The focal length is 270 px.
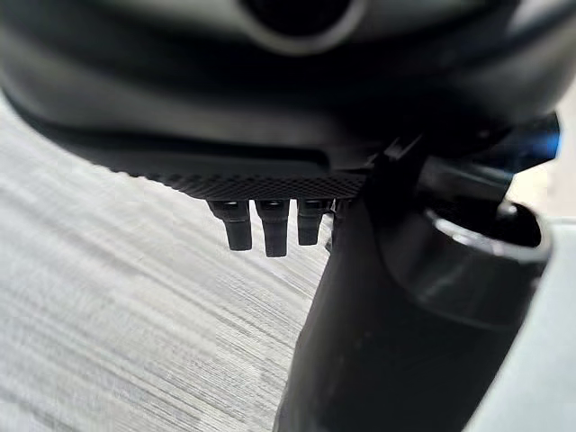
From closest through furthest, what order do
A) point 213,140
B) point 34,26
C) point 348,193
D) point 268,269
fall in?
point 34,26 < point 213,140 < point 348,193 < point 268,269

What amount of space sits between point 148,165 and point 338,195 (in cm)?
5.4

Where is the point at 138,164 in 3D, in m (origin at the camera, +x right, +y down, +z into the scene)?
(-0.037, -0.014, 0.062)

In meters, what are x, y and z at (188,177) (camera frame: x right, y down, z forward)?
(-0.031, -0.013, 0.074)

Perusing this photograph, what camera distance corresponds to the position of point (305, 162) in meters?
0.065

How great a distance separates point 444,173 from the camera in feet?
0.190

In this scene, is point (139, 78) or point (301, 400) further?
point (301, 400)

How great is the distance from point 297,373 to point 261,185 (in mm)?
55

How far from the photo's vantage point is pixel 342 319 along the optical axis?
6.3 centimetres

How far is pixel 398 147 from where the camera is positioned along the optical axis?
0.199 feet

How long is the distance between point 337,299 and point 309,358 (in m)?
0.019

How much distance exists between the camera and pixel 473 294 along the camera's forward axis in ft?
0.167

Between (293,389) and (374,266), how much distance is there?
0.046 meters

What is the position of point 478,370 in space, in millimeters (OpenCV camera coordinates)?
(37, 30, 57)

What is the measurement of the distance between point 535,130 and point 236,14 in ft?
0.207

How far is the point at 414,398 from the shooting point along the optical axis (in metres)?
0.058

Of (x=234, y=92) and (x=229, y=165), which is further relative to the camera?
(x=229, y=165)

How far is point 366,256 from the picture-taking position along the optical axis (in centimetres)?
5.9

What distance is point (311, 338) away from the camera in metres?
0.072

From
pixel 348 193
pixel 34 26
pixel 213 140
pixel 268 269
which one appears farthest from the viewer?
pixel 268 269

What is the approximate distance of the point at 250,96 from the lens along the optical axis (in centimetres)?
4.8
